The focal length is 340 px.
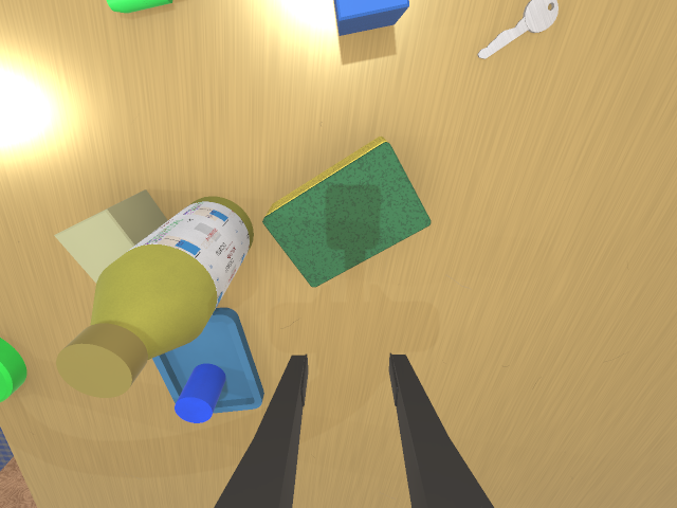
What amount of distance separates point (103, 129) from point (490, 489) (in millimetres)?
575

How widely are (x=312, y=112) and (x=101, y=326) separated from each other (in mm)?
184

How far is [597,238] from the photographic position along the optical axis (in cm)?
28.3

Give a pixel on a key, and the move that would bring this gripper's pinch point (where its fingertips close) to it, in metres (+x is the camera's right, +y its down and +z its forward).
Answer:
(529, 22), offset (0.118, -0.192, 0.078)

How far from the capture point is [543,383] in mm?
355

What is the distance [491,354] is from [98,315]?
32.9cm

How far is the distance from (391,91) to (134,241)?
20.7 cm

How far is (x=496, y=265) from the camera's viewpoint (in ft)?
0.965

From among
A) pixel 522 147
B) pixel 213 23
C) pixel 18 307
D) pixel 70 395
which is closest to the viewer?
pixel 213 23

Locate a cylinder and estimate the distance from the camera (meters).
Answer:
[200, 394], 0.307 meters

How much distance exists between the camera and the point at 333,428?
1.266ft

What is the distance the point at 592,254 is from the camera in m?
0.289

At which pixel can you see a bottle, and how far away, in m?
(158,296), 0.161 m

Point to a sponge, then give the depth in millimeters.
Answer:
(347, 214), 235 millimeters

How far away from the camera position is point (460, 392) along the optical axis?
361mm

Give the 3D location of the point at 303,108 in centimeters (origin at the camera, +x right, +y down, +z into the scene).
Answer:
(-2.5, -10.4, 24.0)

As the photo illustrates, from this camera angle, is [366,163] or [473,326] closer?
[366,163]

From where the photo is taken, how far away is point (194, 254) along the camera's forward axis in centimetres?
18.9

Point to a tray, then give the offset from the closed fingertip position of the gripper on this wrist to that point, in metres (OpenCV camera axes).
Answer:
[220,352], offset (-0.121, 0.054, 0.197)

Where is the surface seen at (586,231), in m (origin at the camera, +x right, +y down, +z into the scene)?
(0.207, -0.019, 0.280)

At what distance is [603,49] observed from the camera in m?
0.224

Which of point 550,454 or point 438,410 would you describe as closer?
point 438,410
